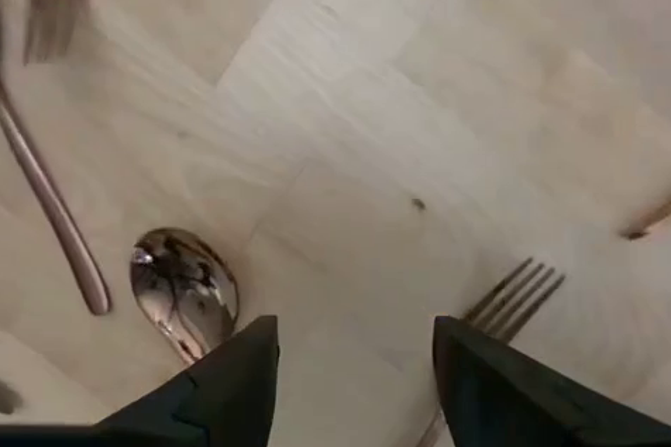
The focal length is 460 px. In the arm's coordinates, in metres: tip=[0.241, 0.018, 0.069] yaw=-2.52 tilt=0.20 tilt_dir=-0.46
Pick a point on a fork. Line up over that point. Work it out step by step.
Fork: at (502, 312)
Where the gripper would land: (361, 262)
Offset right in the image ≈ 0.058 m
Offset up in the image ≈ -0.020 m
Image right, in the arm's axes = (cos(yaw), sin(yaw)) = (cos(-2.52), sin(-2.52)) = (-0.813, -0.582)
Image up, in the arm's axes = (-sin(yaw), cos(yaw)) = (0.582, -0.813)
Move = offset right × image right + offset up × image up = 0.058 × (-0.813, -0.582) + (-0.020) × (0.582, -0.813) = (-0.059, -0.017) m
New position = tip + move = (0.241, 0.018) + (-0.059, -0.017) = (0.182, 0.001) m
Distance to move = √((-0.059)² + (-0.017)²) = 0.061 m
Lined up to begin with (within 0.02 m)? 0.061 ≥ 0.02, so no
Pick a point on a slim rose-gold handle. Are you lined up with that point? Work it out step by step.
Slim rose-gold handle: at (85, 270)
Where the gripper would land: (361, 262)
Offset right in the image ≈ -0.117 m
Offset up in the image ≈ -0.005 m
Image right, in the arm's axes = (cos(yaw), sin(yaw)) = (cos(-2.52), sin(-2.52)) = (-0.813, -0.582)
Image up, in the arm's axes = (-sin(yaw), cos(yaw)) = (0.582, -0.813)
Move = offset right × image right + offset up × image up = -0.117 × (-0.813, -0.582) + (-0.005) × (0.582, -0.813) = (0.092, 0.072) m
New position = tip + move = (0.241, 0.018) + (0.092, 0.072) = (0.333, 0.090) m
Distance to move = √(0.092² + 0.072²) = 0.117 m
Lined up (within 0.02 m)? 0.117 ≥ 0.02, so no
